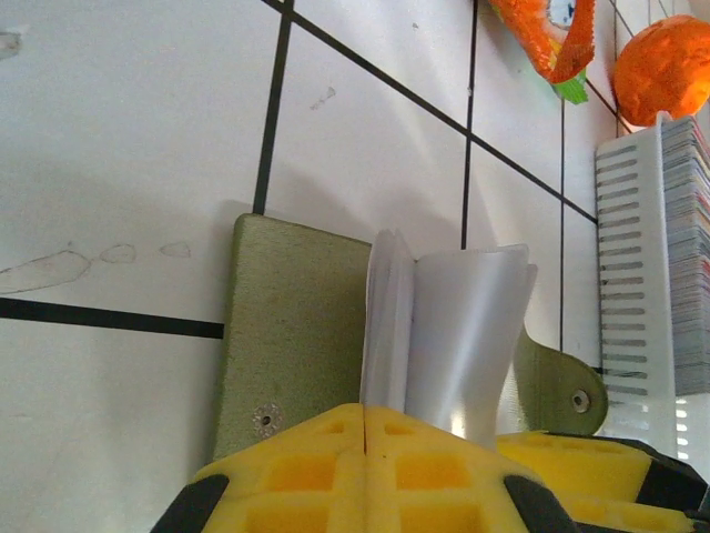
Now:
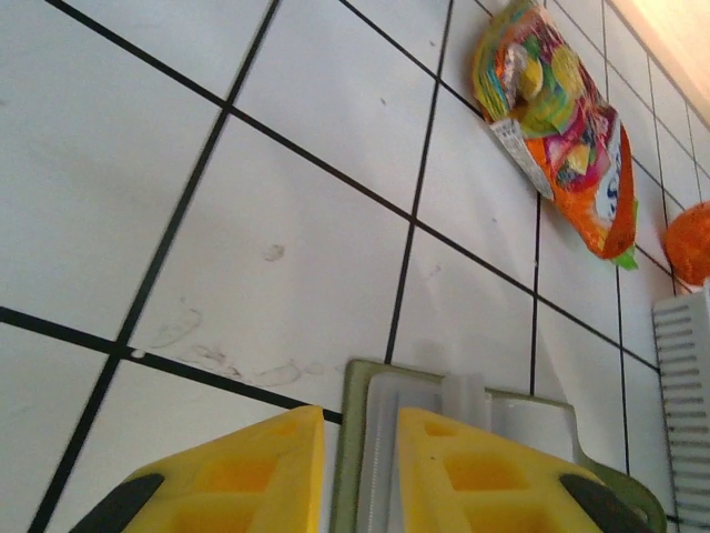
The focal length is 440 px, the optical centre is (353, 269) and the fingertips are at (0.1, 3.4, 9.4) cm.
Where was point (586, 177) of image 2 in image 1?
out of view
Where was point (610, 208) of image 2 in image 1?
[568, 10]
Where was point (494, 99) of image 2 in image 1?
out of view
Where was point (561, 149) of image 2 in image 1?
out of view
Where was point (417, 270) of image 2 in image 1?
[300, 90]
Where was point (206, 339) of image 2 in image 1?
out of view
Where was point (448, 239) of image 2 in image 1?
[344, 46]
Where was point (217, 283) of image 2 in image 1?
out of view
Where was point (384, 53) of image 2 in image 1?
out of view
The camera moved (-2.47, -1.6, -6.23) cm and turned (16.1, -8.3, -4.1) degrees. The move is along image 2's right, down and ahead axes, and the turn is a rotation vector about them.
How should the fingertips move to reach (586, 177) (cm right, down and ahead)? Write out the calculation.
Match in image 1: out of view, so can't triangulate
Depth by eye ~ 25.5 cm
Right of the camera ~ 13.7 cm
Down from the camera ~ -5.4 cm
Offset = (right, down, depth) - fingertips = (13.7, -5.4, 25.5) - (0.1, 3.4, 9.4) = (13.6, -8.8, 16.1) cm
Would closing now pinch that exact spot? no
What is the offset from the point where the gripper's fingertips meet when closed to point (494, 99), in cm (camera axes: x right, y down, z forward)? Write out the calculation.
Match in image 1: out of view, so can't triangulate
Depth by eye ~ 24.9 cm
Right of the camera = (x - centre x) * depth / focal length = (494 - 353) * 24.9 / 440 = 8.0 cm
Down from the camera = (y - centre y) * depth / focal length = (99 - 269) * 24.9 / 440 = -9.6 cm
Offset = (right, down, depth) - fingertips = (8.0, -9.6, 24.9) - (0.1, 3.4, 9.4) = (7.9, -13.0, 15.5) cm
Would closing now pinch that exact spot? no
